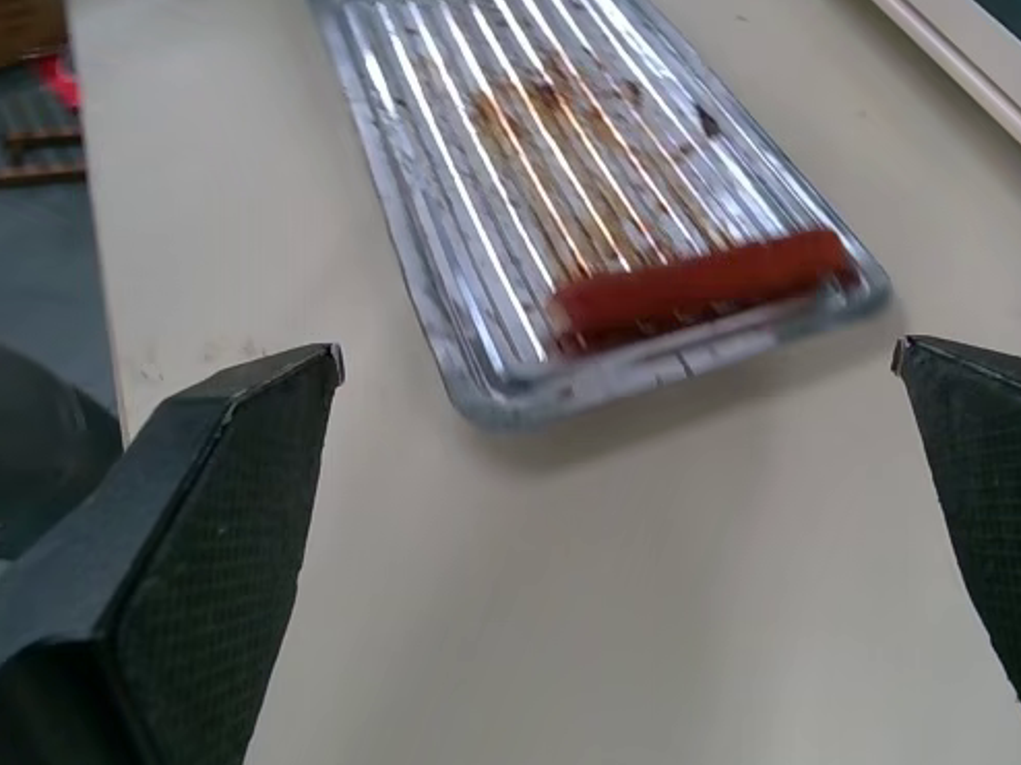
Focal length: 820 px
<question>how long is the thing, the sausage located at column 604, row 309
[cm] Reply in plain English.</question>
<answer>I'd guess 9.4 centimetres.</answer>
<question>From where this photo was taken, how far away is the sausage located at column 604, row 309? [cm] Reply in plain English.</question>
<answer>The sausage located at column 604, row 309 sits about 22.5 centimetres away.</answer>
